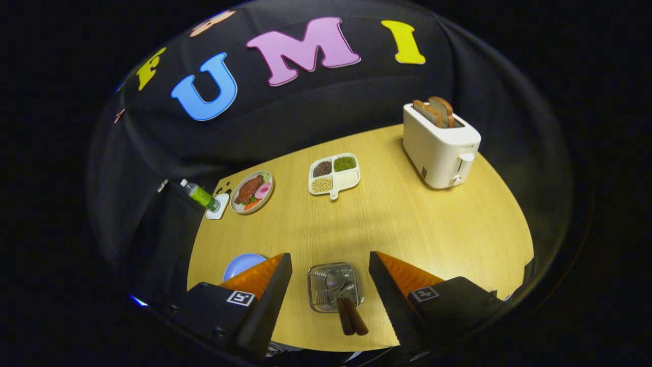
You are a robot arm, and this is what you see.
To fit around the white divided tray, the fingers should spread 16.4 cm.
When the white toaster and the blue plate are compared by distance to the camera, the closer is the white toaster.
